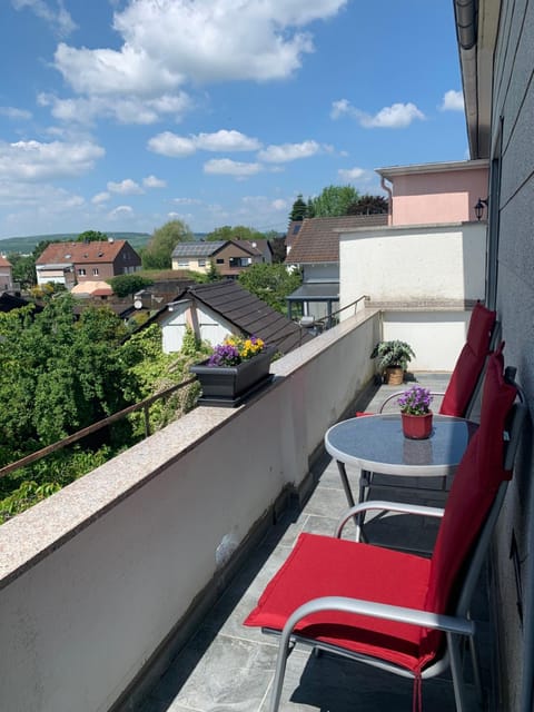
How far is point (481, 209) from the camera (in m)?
7.453
